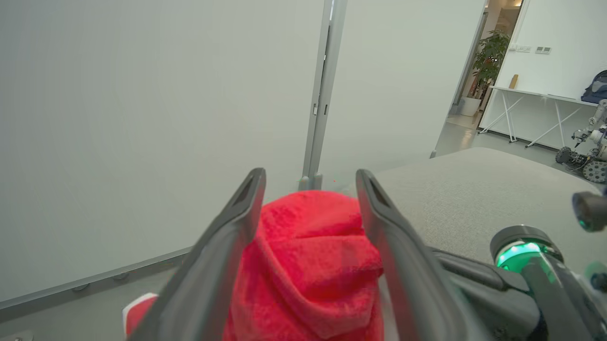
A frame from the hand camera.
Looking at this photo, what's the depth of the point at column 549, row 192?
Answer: around 0.656 m
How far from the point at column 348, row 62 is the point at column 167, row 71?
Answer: around 0.540 m
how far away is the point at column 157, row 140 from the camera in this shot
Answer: around 0.516 m
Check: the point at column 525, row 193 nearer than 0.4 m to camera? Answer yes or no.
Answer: no
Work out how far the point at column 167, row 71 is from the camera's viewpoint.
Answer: around 0.477 m
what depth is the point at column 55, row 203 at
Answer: around 0.443 m
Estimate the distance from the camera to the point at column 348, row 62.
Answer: around 0.764 m
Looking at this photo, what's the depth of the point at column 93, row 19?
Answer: around 0.375 m
